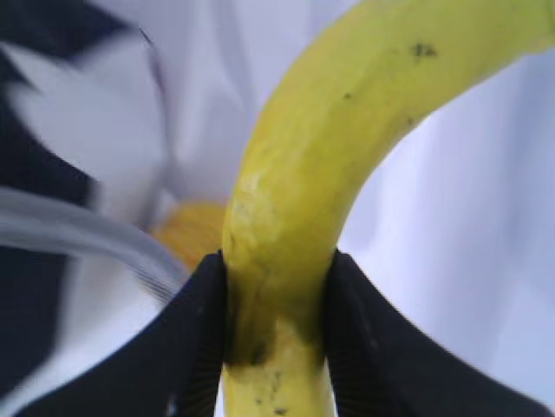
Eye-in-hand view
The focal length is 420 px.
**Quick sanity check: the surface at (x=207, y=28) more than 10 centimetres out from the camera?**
yes

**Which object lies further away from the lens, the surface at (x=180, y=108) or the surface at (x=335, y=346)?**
the surface at (x=180, y=108)

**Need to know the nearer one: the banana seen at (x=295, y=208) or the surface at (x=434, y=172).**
the banana seen at (x=295, y=208)

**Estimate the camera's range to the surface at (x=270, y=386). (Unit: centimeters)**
10.9 centimetres

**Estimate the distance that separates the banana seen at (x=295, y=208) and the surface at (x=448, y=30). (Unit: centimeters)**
5.2 centimetres

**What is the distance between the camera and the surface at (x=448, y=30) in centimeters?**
9.4 centimetres

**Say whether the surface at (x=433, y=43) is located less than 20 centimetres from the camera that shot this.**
yes

